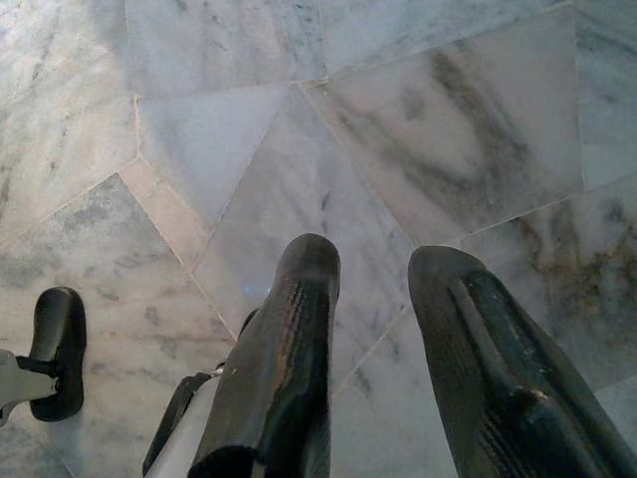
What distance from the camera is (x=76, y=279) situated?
647 millimetres

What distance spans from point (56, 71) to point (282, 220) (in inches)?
17.69

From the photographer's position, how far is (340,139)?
679mm

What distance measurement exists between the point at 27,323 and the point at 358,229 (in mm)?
554

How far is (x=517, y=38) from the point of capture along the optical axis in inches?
27.73

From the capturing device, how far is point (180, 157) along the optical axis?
2.176 feet

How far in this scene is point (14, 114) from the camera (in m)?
0.65

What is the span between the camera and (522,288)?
694 mm

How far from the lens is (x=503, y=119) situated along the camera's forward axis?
700 millimetres

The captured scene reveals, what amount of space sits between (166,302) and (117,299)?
78mm

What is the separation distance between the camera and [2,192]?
64.6cm

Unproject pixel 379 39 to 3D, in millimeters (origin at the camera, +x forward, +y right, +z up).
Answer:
(689, 106, 341)

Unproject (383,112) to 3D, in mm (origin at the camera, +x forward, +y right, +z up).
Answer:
(685, 112, 213)

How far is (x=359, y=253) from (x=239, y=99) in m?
0.33

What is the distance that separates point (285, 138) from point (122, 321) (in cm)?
39.9

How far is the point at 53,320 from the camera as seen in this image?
0.62m

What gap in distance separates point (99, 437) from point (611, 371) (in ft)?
2.86

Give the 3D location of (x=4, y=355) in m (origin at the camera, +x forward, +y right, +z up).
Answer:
(0.496, -0.388, -0.145)
